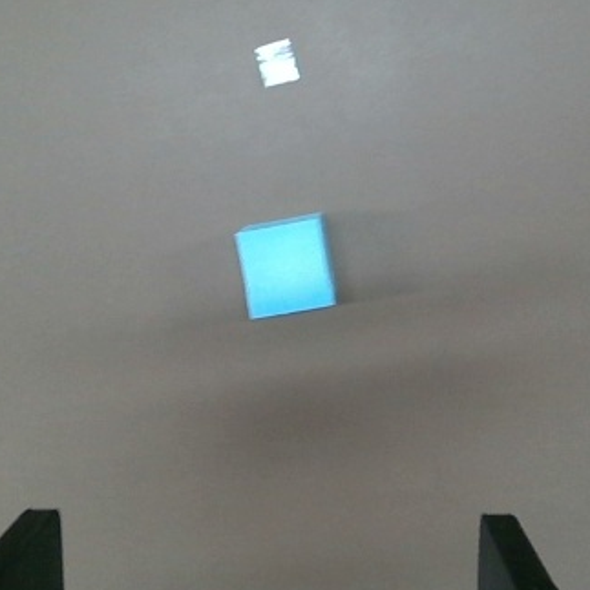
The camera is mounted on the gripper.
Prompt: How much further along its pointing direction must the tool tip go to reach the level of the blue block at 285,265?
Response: approximately 33.9 cm

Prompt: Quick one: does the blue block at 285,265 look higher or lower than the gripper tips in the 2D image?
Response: higher

